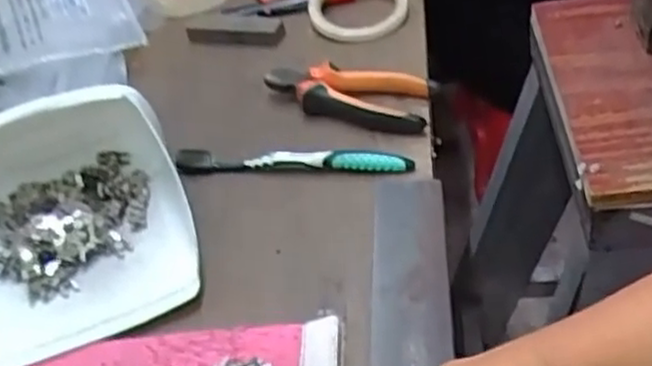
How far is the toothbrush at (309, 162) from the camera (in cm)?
56.7
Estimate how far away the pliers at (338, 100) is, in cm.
62.3
